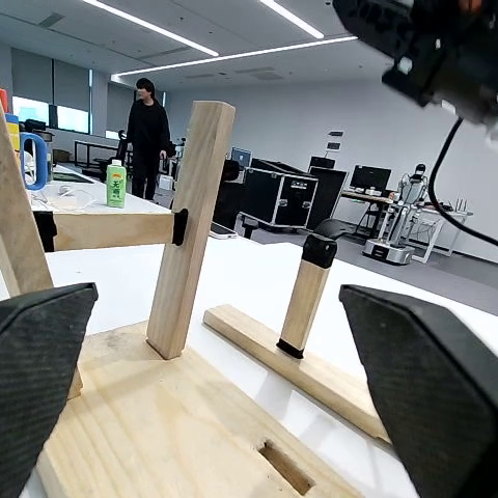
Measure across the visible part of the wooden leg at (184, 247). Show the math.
Real size: about 21.2 cm
Edges: (162, 356), (215, 102)
Size in pixels = sqrt((215 - 162)^2 + (356 - 102)^2) = 259 px
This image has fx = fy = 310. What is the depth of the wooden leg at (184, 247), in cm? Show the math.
Distance from the camera = focal length * real size / size in pixels = 310 * 21.2 / 259 = 25.4 cm
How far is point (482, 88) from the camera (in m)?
0.192
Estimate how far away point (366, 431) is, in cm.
25.6
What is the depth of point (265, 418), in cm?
22.3
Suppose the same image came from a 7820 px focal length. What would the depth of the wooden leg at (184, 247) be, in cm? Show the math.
Distance from the camera = focal length * real size / size in pixels = 7820 * 21.2 / 259 = 640.1 cm
